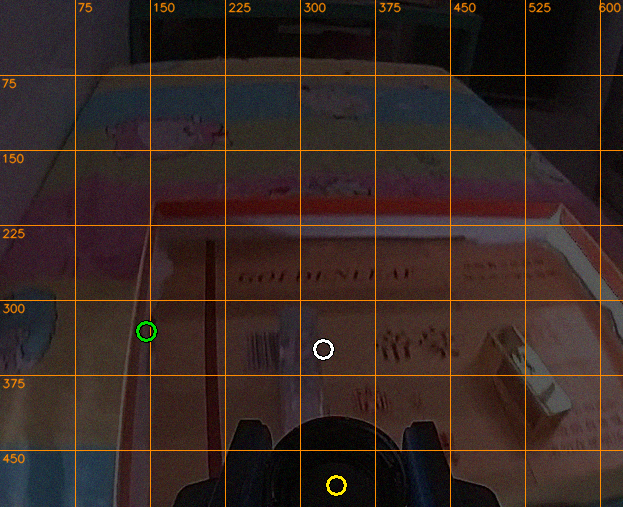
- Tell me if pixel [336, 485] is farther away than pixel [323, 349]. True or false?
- False.
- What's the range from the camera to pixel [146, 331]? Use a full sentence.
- Measured from the camera, pixel [146, 331] is 28.5 cm away.
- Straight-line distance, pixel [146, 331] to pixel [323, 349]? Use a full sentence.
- The direct distance between pixel [146, 331] and pixel [323, 349] works out to 9.5 cm.
